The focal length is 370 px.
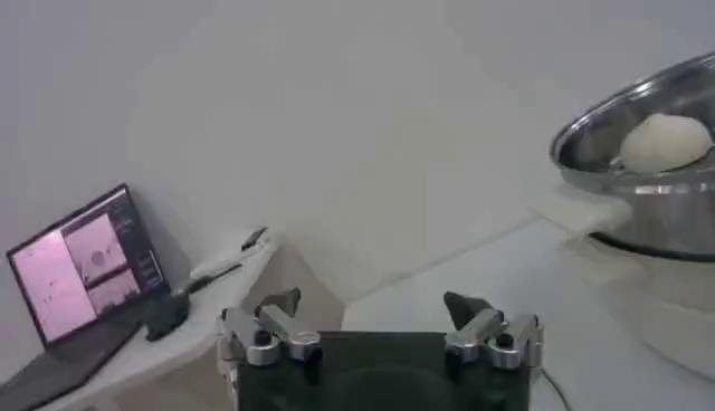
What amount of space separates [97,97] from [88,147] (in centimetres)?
11.2

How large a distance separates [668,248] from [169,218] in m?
0.838

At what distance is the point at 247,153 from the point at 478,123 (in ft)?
1.477

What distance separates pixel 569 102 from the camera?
63.9 cm

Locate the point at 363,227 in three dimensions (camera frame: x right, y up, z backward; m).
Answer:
(0.018, -0.044, -0.762)

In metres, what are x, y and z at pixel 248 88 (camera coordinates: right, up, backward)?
(-0.203, 0.223, -0.701)

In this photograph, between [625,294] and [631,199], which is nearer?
[631,199]

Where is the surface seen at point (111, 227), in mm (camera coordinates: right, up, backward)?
(-528, -46, -792)

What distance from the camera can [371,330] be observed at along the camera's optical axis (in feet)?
2.227

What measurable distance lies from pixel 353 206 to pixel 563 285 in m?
0.393

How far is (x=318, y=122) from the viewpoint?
0.705 meters

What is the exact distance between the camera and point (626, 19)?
0.583 metres

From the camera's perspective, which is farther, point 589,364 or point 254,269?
point 254,269

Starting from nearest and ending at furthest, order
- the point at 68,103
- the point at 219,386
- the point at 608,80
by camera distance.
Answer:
1. the point at 608,80
2. the point at 68,103
3. the point at 219,386

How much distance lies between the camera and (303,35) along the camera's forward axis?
2.159 feet

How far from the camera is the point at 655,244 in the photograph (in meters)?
0.283

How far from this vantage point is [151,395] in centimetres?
94.5

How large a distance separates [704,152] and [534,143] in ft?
1.025

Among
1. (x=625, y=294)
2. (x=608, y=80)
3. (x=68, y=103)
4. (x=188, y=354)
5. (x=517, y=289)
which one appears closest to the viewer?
(x=625, y=294)

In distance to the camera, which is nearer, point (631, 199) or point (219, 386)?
point (631, 199)

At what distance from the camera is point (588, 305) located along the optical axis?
0.472m

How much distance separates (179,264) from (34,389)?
0.316m

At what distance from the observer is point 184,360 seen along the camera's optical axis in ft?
1.519
